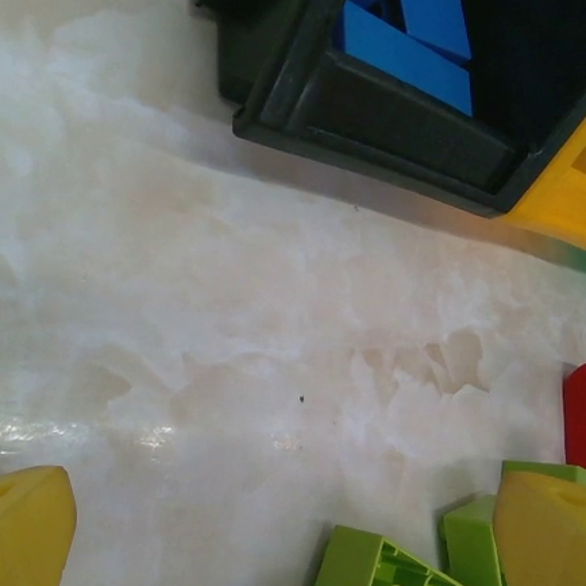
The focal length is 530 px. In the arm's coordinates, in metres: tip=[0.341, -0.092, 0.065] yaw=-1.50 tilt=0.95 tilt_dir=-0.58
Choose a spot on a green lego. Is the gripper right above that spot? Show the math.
Green lego: pixel (371, 581)
Spot straight below the gripper: (150, 478)
Gap right in the picture: about 0.062 m
Gap up in the picture: about -0.030 m
Picture right, in the arm's axes = (cos(yaw), sin(yaw)) = (cos(-1.50), sin(-1.50)) = (0.071, -0.997)
Picture up, in the arm's axes = (-sin(yaw), cos(yaw)) = (0.997, 0.071)
Move = gap right * picture right + gap up * picture up = 0.062 * (0.071, -0.997) + (-0.030) * (0.997, 0.071) = (-0.026, -0.064) m
New position = tip + move = (0.341, -0.092) + (-0.026, -0.064) = (0.315, -0.156) m
Distance to move = sqrt((-0.026)^2 + (-0.064)^2) = 0.069 m
Lined up (within 0.02 m)? 0.069 >= 0.02, so no
